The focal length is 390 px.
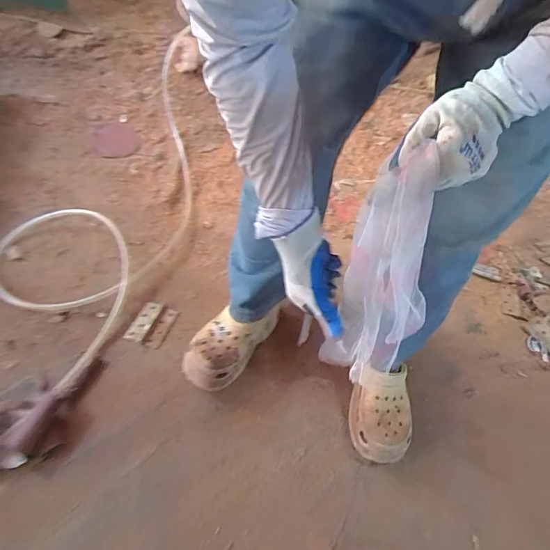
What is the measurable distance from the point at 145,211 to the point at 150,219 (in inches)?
1.16

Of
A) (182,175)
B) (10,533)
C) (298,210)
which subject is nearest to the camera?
(298,210)

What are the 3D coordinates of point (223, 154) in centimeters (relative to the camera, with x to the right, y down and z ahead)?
(-16.3, -37.9, 122.5)

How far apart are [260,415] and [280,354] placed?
13.9 centimetres

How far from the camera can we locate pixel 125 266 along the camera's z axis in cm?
90.2

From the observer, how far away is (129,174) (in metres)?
1.161

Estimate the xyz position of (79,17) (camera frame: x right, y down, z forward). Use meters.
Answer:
(-0.777, -1.023, 1.548)

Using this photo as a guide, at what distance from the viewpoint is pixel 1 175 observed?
104.5 cm

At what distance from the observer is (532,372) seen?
0.894 meters

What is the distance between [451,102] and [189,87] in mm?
1285

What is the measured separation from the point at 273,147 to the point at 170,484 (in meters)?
0.602

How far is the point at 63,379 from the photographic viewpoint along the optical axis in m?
0.768

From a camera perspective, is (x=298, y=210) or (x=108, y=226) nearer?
(x=298, y=210)

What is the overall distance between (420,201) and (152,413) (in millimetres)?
639

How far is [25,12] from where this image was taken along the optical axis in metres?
1.497

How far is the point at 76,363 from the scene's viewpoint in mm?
796

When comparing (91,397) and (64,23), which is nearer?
(91,397)

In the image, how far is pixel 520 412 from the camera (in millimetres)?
841

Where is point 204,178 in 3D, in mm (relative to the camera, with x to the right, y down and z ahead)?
(-212, -289, 1172)

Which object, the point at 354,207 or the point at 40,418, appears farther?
the point at 354,207

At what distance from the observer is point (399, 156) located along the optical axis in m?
0.381

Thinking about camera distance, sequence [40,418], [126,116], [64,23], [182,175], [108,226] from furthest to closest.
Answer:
[64,23] > [126,116] > [182,175] > [108,226] > [40,418]

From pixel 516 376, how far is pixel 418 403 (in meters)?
0.253
